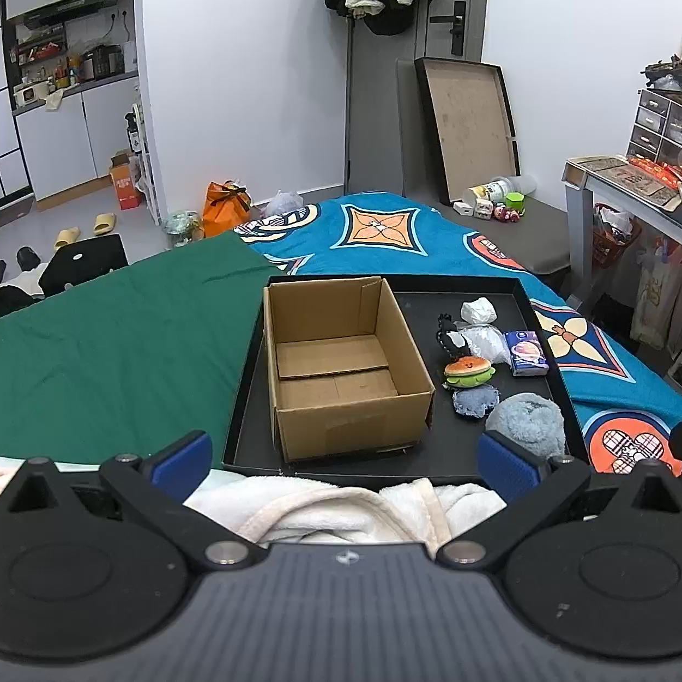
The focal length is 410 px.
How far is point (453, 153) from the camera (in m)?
1.004
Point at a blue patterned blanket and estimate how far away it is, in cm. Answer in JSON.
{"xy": [627, 412], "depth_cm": 47.5}
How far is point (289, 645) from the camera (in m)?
0.041
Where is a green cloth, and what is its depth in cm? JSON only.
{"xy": [131, 360], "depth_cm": 55.8}
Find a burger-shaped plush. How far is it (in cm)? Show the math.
Pixel: (466, 373)
Edges: (444, 372), (494, 372)
Span in pixels = 494 - 444 = 50 px
Real span ~ 6.4 cm
Distance from the camera = focal length * real span / span in pixels = 410 * 6.4 / 50 = 52.5 cm
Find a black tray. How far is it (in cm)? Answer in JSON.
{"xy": [446, 456], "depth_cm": 44.1}
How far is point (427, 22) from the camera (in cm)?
114.7
